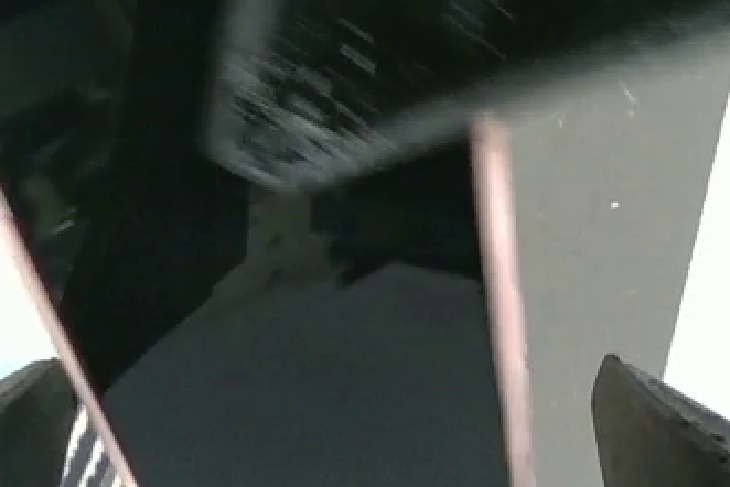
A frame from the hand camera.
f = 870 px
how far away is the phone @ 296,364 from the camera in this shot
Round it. 14 cm
